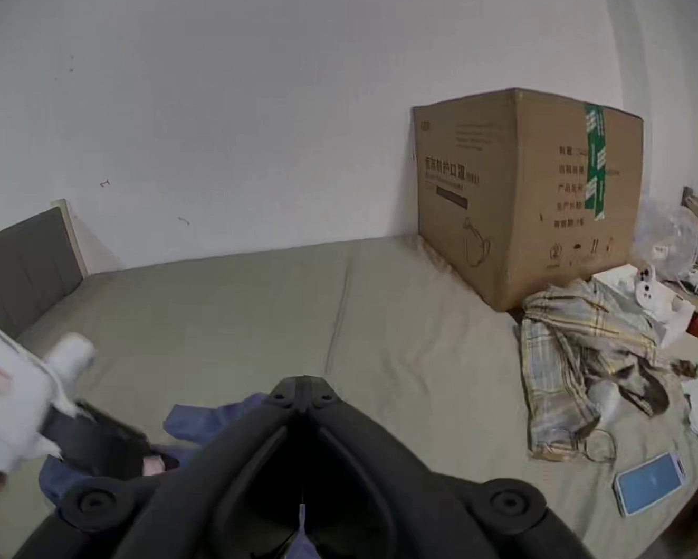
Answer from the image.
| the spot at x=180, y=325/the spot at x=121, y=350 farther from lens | the spot at x=180, y=325 |
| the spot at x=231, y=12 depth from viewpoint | 72.0 cm |
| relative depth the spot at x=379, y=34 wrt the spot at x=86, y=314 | 13.5 cm |
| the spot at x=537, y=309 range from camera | 56.3 cm |
